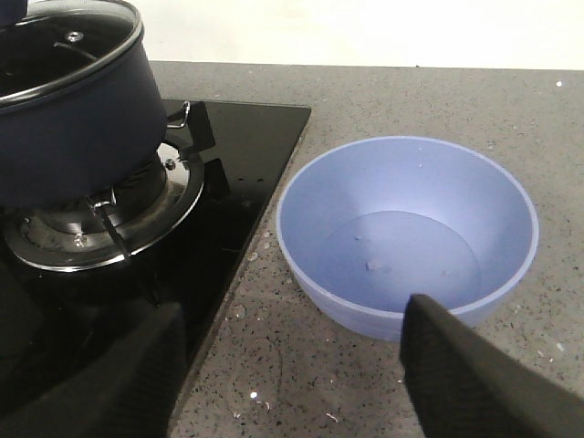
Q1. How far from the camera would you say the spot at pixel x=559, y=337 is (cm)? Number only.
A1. 27.2

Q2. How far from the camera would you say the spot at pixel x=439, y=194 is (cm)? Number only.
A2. 30.8

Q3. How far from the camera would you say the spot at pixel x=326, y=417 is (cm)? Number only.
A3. 25.4

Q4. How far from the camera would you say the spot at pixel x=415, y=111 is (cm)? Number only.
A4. 46.0

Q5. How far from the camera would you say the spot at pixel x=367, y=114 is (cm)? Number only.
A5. 46.6

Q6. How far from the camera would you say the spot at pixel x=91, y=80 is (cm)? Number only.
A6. 27.2

